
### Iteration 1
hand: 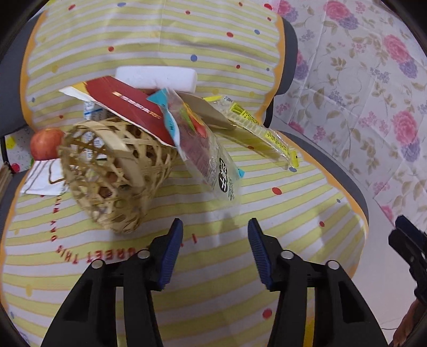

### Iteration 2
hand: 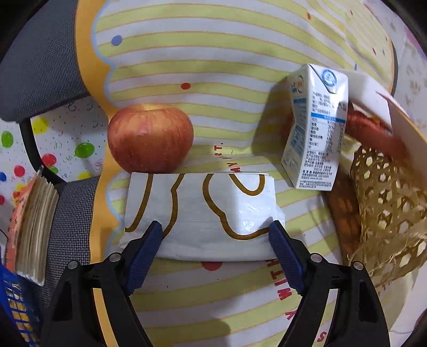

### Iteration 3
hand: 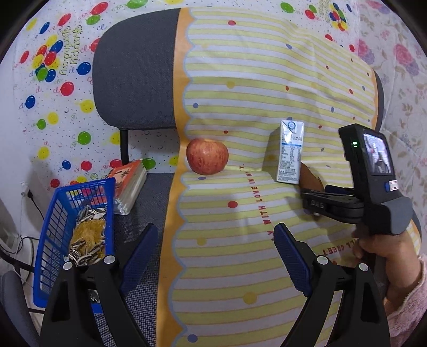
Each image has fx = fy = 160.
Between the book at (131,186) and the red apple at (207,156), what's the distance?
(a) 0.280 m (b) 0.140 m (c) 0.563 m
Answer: (b)
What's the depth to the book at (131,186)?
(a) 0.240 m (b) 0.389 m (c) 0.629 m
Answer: (a)
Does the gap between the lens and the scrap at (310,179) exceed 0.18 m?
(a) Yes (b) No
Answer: (a)
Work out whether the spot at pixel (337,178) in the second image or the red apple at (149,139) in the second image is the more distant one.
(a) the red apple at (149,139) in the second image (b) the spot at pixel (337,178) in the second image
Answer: (b)
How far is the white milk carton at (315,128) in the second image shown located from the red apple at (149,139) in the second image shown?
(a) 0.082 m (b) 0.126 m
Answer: (b)
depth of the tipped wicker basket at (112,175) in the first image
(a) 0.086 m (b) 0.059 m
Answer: (a)
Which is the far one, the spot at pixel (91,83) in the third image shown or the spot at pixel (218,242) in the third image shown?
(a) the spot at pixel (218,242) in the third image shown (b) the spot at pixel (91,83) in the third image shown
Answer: (b)
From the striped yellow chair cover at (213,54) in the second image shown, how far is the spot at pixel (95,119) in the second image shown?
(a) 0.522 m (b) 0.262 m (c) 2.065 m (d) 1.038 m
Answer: (b)
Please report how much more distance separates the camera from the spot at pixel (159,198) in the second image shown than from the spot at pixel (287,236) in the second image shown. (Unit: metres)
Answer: 0.029 m.
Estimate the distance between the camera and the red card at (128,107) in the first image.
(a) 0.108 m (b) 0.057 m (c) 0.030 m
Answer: (a)
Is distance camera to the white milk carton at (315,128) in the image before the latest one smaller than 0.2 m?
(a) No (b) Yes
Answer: (b)
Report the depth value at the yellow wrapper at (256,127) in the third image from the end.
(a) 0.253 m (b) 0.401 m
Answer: (a)
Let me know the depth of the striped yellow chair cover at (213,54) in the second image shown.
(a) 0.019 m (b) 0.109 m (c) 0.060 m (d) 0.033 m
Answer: (b)
